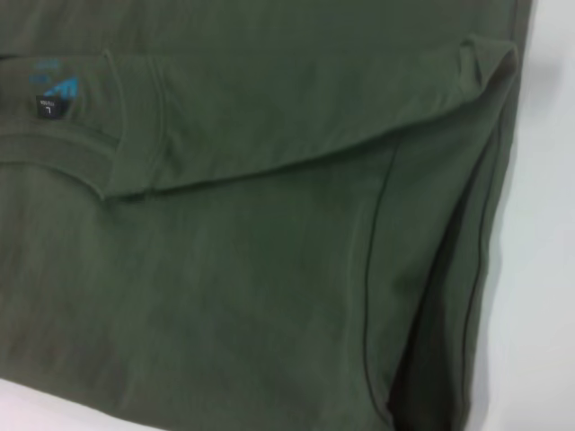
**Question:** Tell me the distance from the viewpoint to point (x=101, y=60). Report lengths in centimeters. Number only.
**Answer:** 34.5

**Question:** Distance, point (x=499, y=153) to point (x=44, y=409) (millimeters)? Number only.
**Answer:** 250

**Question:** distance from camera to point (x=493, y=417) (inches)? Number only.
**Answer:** 8.3

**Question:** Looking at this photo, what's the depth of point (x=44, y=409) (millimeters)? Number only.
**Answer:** 272

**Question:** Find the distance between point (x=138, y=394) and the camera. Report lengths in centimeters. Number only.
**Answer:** 25.7

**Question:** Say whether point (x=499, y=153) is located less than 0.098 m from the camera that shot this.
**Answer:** No

